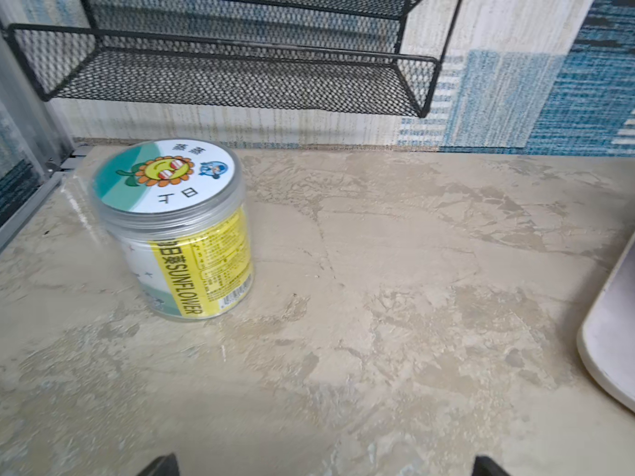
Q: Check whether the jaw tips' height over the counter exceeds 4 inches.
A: no
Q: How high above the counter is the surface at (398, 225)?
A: 0.0 inches
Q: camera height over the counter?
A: 7.2 inches
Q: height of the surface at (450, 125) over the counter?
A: 0.7 inches
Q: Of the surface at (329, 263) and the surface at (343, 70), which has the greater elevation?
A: the surface at (343, 70)
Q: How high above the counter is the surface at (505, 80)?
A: 2.8 inches
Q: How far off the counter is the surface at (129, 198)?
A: 3.4 inches
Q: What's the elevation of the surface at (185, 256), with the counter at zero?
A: 2.3 inches
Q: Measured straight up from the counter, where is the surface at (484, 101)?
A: 1.9 inches
